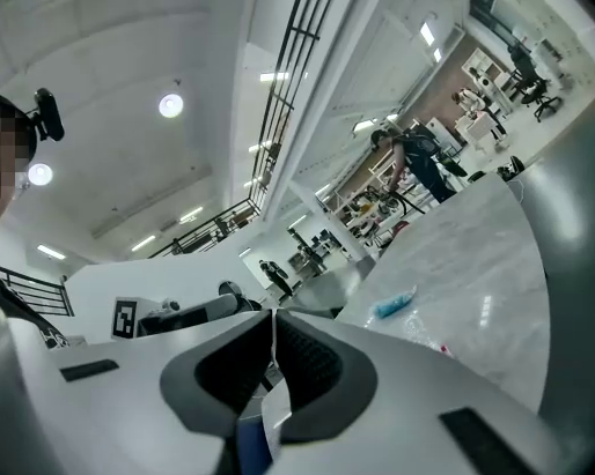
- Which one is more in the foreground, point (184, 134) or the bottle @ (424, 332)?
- the bottle @ (424, 332)
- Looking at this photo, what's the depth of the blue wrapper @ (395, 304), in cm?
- around 46.9 cm
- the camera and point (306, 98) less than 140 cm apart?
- no
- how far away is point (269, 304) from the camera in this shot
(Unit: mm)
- around 3324 mm
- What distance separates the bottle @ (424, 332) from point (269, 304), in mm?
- around 3303 mm
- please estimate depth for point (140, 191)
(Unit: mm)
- around 4254 mm
